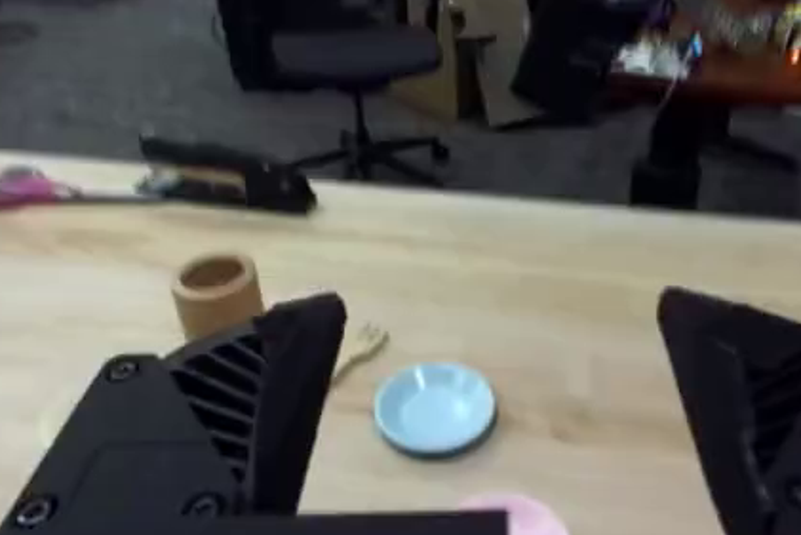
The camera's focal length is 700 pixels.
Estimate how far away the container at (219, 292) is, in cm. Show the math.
Physical size ≈ 5.6 cm
Opposite edges: (176, 306), (257, 279)
Apparent size = √((257 - 176)² + (306 - 279)²) = 85 px
Distance from the camera = focal length · physical size / apparent size = 700 · 5.6 / 85 = 46.1 cm
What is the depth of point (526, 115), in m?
3.047
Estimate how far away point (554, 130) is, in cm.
303.3
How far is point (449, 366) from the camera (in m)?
0.486
